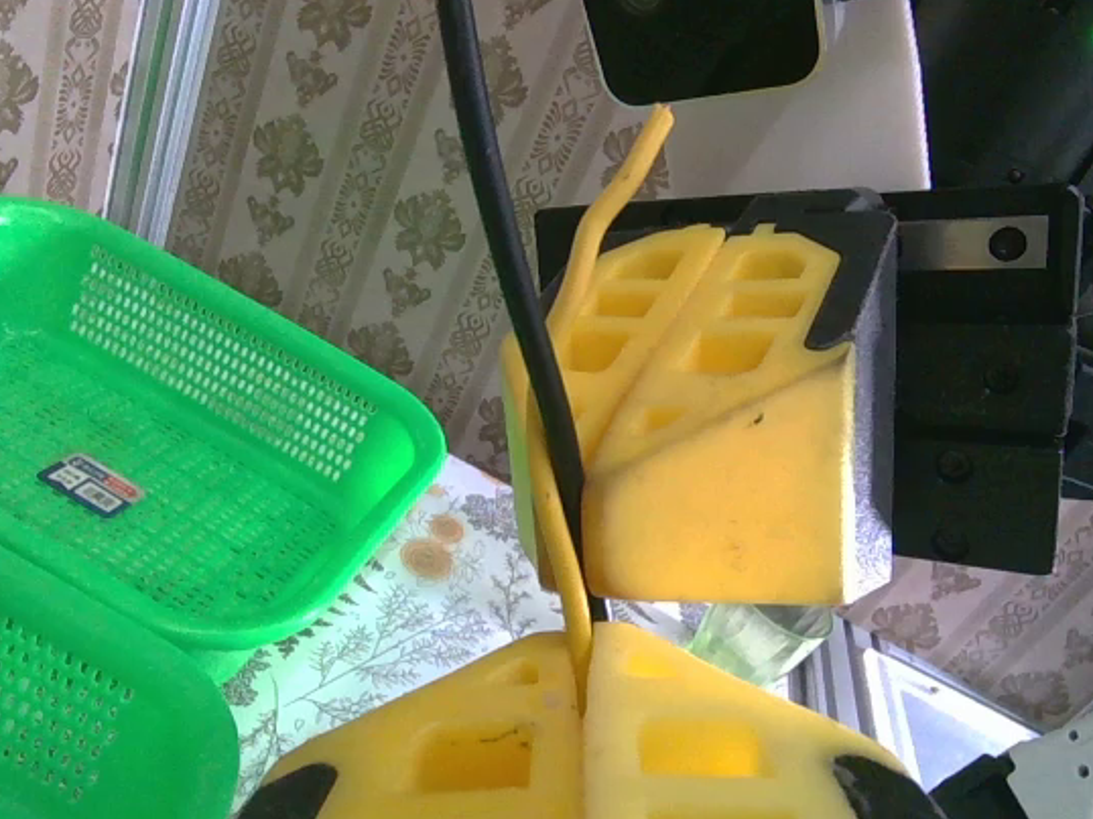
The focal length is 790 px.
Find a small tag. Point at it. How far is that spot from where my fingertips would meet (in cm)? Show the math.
Where the fingertips would meet: at (584, 670), depth ≈ 9.4 cm
Small tag: at (78, 476), depth ≈ 49.8 cm
Ahead = object depth − fingertip depth = 49.8 − 9.4 = 40.4 cm
Right of the fingertips ≈ -31.4 cm
Down from the fingertips ≈ 2.6 cm
Straight-line distance = √(ahead² + right² + down²) = √(40.4² + (-31.4)² + 2.6²) = 51.2 cm
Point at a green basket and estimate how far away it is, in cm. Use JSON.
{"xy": [68, 340], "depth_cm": 59.1}
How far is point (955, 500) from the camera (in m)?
0.14
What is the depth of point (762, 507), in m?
0.09
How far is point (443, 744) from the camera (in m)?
0.07
